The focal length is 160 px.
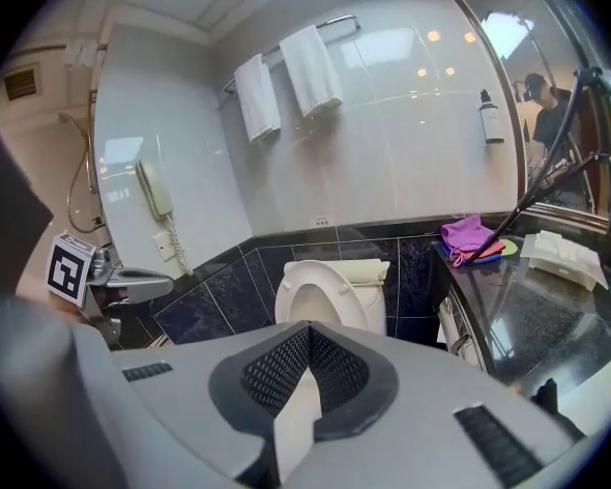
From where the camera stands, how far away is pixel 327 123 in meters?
0.462

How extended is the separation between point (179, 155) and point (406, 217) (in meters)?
0.892

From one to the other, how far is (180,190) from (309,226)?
54.1 centimetres

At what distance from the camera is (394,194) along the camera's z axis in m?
0.470

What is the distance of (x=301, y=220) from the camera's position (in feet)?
2.175

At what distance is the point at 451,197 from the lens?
0.387 metres

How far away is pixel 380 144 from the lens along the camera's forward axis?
42.4 centimetres

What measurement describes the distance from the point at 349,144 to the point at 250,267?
723 mm

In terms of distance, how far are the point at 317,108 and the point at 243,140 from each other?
41.3 centimetres

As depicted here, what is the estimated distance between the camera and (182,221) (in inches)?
20.03

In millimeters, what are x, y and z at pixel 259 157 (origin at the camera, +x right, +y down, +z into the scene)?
(-206, -381, 626)

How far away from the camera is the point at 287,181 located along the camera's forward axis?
0.619 m

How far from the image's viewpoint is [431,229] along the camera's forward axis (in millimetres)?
451

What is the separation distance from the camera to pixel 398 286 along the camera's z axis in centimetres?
59.0

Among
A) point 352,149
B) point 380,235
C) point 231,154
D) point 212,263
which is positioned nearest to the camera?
point 352,149

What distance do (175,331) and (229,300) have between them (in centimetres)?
26.9

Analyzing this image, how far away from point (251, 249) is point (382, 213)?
2.141ft

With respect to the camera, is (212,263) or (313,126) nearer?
(313,126)

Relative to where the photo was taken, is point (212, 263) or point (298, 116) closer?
point (298, 116)

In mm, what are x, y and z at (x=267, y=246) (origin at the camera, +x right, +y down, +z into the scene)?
(-198, 9, 808)

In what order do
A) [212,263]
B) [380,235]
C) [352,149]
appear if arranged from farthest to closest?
[212,263], [380,235], [352,149]

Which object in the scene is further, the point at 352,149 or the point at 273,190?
the point at 273,190

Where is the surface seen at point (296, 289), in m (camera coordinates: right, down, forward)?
(-0.030, 0.153, 0.520)
